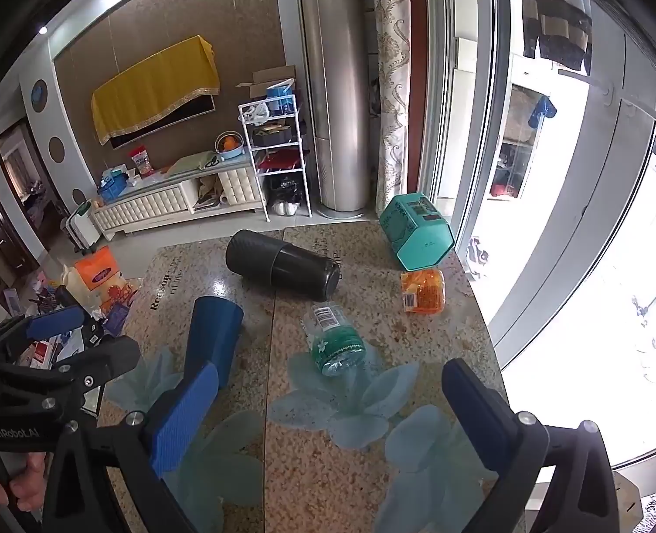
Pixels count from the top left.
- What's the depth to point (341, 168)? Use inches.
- Around 65.5 inches.
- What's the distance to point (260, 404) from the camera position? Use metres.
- Around 0.303 metres.
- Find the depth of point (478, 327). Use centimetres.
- Around 34.9 centimetres.
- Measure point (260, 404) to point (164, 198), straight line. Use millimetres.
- Around 2228 millimetres.
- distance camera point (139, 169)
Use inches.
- Around 75.8 inches.
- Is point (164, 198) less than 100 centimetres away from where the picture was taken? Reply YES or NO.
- NO.
